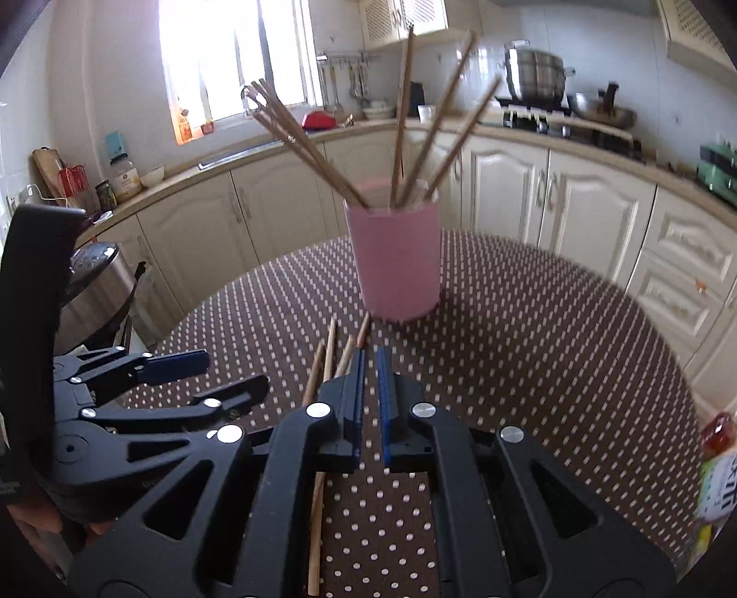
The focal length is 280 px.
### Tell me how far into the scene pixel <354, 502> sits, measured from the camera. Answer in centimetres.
Looks like 13.8 cm.

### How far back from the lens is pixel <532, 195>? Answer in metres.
The depth is 0.911 m.

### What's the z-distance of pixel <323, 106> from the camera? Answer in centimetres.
Roughly 159.8 cm from the viewpoint.

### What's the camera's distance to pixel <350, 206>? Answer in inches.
Pixel <350, 206> sits about 9.2 in away.

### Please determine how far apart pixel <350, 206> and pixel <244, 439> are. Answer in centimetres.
Just about 20.1 cm.

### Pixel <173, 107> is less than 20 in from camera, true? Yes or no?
no

